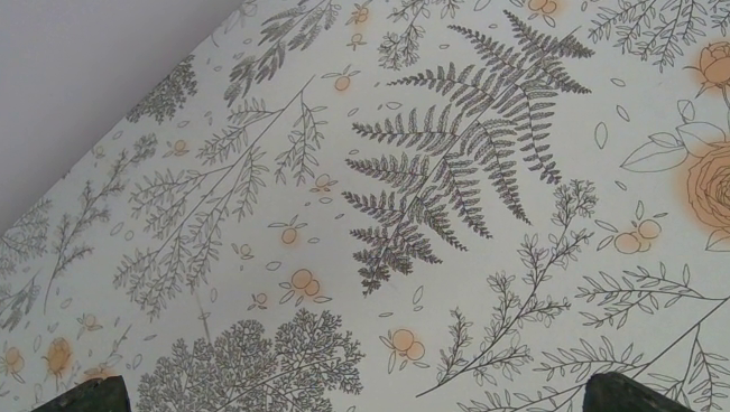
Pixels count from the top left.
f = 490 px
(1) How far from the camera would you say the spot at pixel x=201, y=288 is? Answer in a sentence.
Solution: Its depth is about 26.1 centimeters.
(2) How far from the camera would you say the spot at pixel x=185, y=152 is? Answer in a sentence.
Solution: Its depth is about 28.8 centimeters.
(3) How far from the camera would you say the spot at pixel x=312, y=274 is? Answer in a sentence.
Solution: Its depth is about 24.4 centimeters.
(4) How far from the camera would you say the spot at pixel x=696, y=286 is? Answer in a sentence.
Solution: Its depth is about 19.5 centimeters.
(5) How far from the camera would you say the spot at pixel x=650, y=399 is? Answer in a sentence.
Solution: Its depth is about 7.6 centimeters.
